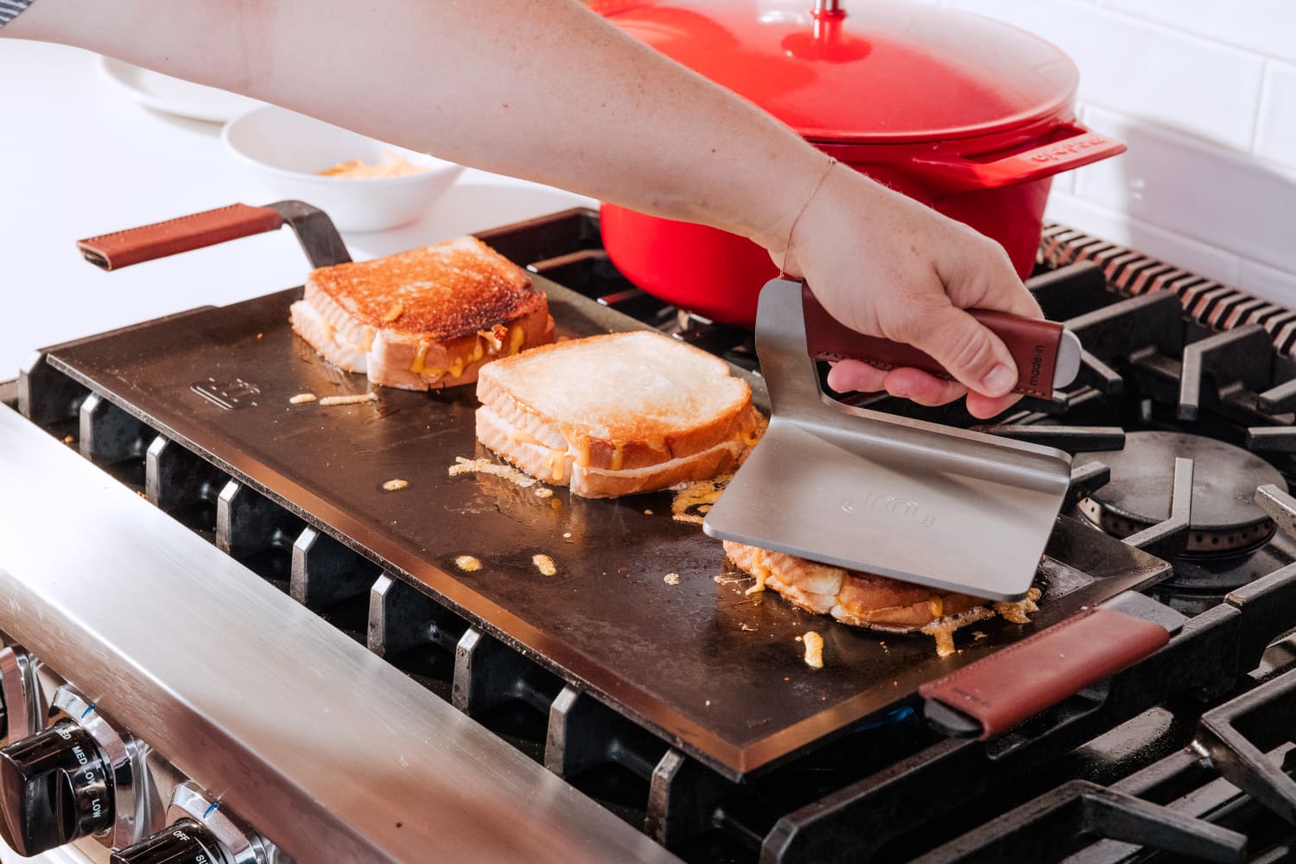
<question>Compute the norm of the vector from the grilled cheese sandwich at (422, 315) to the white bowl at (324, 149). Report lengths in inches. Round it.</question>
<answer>15 in</answer>
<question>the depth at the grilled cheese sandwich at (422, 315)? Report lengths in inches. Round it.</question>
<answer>44 in</answer>
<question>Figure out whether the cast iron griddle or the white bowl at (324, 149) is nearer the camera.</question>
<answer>The cast iron griddle</answer>
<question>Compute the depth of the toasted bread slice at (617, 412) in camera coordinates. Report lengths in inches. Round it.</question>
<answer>40 in</answer>
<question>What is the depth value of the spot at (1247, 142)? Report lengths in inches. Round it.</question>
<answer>47 in</answer>
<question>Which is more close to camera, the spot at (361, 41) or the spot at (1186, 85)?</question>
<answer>The spot at (361, 41)</answer>
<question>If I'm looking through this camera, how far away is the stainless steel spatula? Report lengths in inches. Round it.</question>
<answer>37 in</answer>
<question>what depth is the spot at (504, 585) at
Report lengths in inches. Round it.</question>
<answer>36 in</answer>
